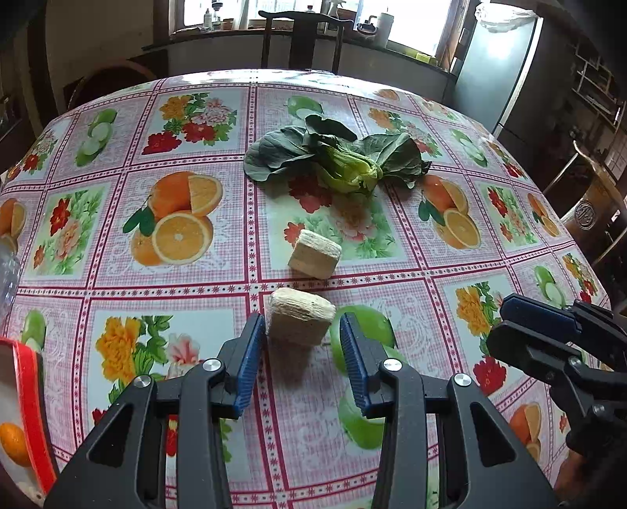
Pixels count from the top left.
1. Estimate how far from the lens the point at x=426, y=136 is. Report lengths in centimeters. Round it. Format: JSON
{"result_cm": 26}
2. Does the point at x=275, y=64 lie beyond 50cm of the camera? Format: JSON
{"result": true}
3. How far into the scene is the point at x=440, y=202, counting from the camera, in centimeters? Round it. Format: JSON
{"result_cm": 21}
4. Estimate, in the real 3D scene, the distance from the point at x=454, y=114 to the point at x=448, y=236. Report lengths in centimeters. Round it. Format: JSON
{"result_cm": 32}
